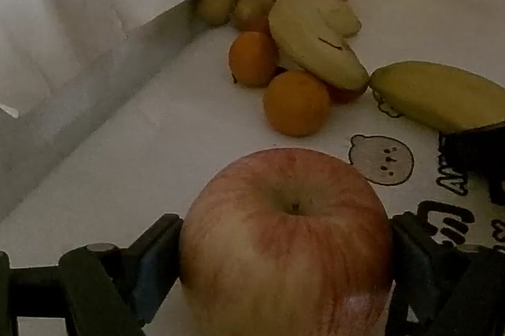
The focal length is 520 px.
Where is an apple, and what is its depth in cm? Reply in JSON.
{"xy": [286, 237], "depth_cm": 11.9}
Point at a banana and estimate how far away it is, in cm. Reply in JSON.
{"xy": [445, 98], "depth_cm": 24.7}
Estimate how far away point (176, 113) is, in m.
0.26
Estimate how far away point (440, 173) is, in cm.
23.7
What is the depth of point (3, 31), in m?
0.16
